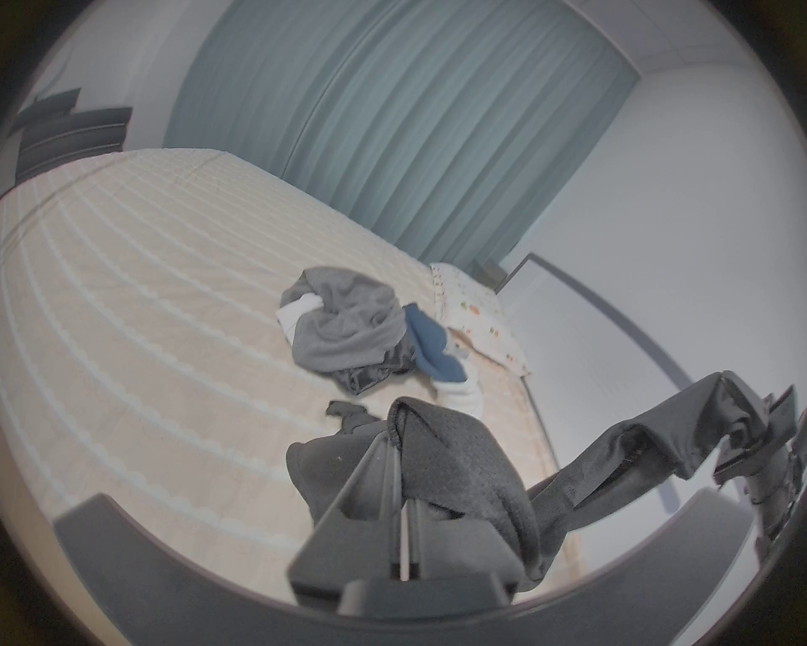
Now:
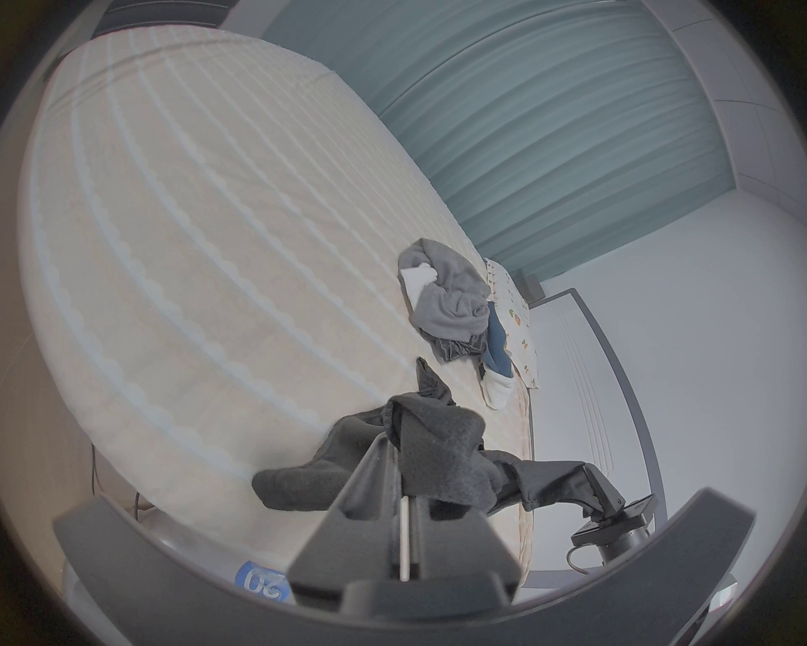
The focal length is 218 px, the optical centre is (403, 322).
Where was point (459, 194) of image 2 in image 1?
[384, 213]
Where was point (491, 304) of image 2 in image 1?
[409, 307]
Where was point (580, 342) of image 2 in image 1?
[558, 303]
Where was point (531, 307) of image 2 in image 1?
[497, 291]
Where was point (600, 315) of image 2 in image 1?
[568, 265]
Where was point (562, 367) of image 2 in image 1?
[550, 338]
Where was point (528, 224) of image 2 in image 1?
[461, 213]
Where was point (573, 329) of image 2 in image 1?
[546, 293]
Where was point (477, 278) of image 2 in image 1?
[374, 284]
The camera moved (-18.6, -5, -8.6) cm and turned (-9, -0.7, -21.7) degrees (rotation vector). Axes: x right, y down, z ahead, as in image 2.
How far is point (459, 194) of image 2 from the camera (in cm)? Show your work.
Same point in image 1: (384, 213)
Lens distortion: too large to triangulate
Estimated depth ≈ 136.4 cm
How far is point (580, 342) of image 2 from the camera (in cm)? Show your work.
Same point in image 1: (558, 303)
Lens distortion: too large to triangulate
Estimated depth ≈ 87.9 cm
